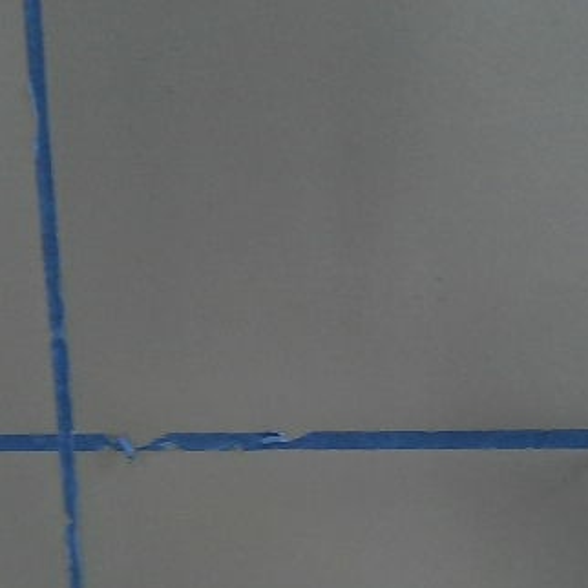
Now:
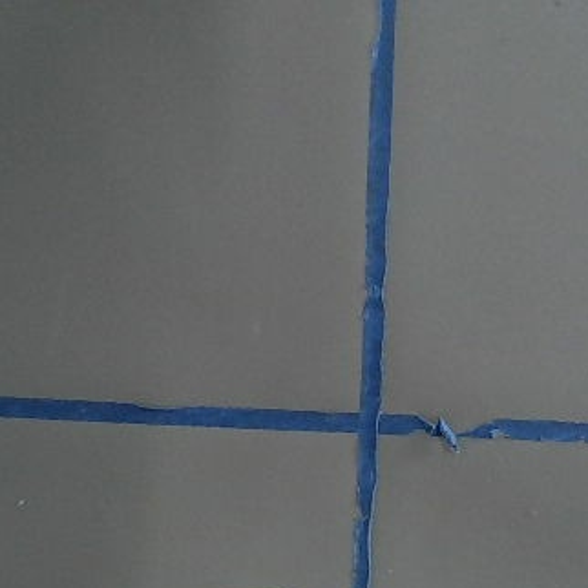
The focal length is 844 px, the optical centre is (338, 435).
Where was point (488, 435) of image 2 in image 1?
[162, 448]
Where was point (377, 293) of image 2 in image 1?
[60, 334]
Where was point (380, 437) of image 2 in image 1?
[76, 454]
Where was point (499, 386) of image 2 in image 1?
[165, 405]
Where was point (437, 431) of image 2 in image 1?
[119, 447]
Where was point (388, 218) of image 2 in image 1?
[62, 274]
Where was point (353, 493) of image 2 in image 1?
[60, 503]
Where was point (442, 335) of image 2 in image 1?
[115, 365]
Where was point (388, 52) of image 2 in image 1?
[48, 144]
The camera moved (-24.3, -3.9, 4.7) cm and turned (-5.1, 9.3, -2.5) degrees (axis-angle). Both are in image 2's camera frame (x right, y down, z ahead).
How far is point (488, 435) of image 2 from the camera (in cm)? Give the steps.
Same point in image 1: (162, 448)
Lens distortion: small
Corrected for the turn = (162, 448) rotated by (5.1, -9.3, 2.5) degrees = (13, 360)
Disparity in x = 13 - 488 = -475 px
Pixels from centre = 13 - 338 = -325 px
Depth = (focal length · move right - pixels from centre · move ahead) / disparity = (844 · (-24.3) - (-325) · 4.7) / (-475) = (-20509.2 - (-1527.5)) / (-475) = -18981.7 / (-475) = 40.0 cm
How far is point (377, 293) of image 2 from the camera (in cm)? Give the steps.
Same point in image 1: (60, 334)
Lens distortion: small
Corrected for the turn = (60, 334) rotated by (5.1, -9.3, 2.5) degrees = (-101, 230)
Disparity in x = -101 - 377 = -478 px
Pixels from centre = -101 - 338 = -439 px
Depth = (focal length · move right - pixels from centre · move ahead) / disparity = (844 · (-24.3) - (-439) · 4.7) / (-478) = (-20509.2 - (-2063.3)) / (-478) = -18445.9 / (-478) = 38.6 cm
